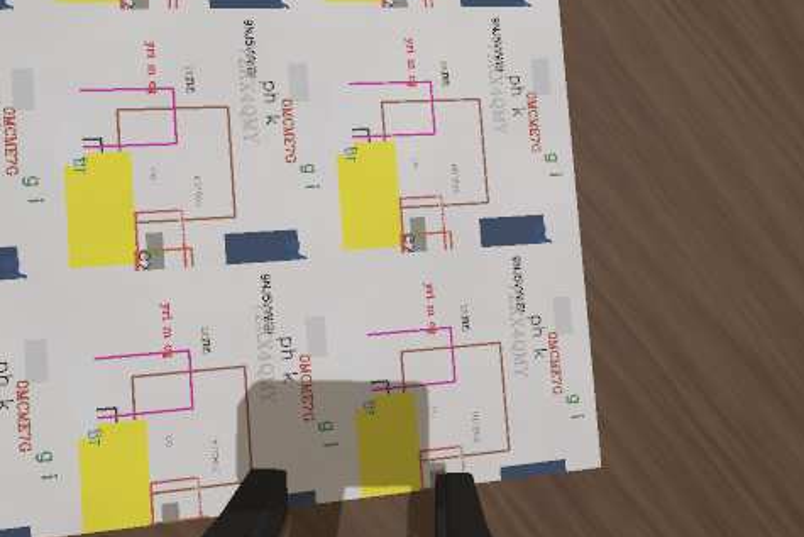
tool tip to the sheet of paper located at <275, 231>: 3.9 inches
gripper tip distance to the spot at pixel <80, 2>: 7.8 inches
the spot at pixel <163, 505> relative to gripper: 2.9 inches to the left, then 1.1 inches down, then 1.2 inches forward
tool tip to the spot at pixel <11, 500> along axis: 0.9 inches
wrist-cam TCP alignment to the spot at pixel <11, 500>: 4.9 inches to the left, then 0.9 inches down
